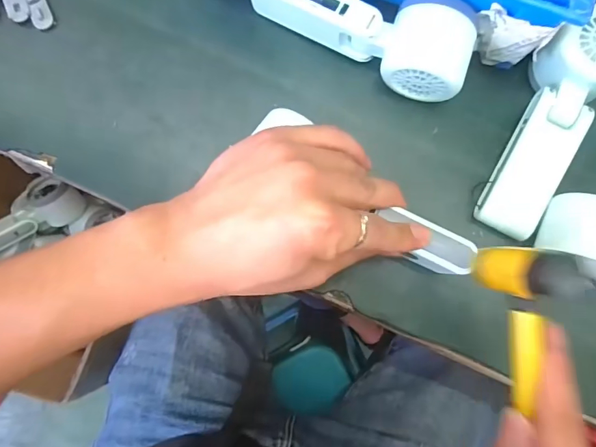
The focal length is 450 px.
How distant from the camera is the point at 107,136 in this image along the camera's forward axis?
334 mm

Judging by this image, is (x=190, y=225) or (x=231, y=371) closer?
(x=190, y=225)

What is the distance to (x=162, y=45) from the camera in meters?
0.349

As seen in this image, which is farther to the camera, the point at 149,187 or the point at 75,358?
the point at 75,358

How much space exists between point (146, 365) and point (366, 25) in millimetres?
410

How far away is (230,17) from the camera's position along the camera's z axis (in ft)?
1.144

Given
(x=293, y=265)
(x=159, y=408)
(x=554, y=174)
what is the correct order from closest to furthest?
1. (x=293, y=265)
2. (x=554, y=174)
3. (x=159, y=408)

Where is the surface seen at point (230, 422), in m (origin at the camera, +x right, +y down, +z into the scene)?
(-0.066, 0.196, 0.458)

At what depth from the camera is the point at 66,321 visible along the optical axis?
0.768 ft

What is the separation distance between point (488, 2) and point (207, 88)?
208mm

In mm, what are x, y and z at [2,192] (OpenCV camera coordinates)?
(-431, -46, 689)

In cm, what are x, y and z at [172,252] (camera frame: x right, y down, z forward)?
(-6.5, 1.5, 24.1)

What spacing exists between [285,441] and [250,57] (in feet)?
1.203

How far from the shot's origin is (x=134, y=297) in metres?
0.244

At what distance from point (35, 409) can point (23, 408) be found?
23 millimetres

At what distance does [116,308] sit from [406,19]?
0.845ft

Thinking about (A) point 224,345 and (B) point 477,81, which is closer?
(B) point 477,81

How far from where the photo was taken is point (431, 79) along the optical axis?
0.968ft

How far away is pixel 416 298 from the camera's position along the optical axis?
12.75 inches

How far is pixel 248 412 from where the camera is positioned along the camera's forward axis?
475mm

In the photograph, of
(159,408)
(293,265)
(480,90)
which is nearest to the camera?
(293,265)

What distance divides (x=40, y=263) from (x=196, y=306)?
301 mm

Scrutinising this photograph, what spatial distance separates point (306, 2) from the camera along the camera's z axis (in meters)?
0.301
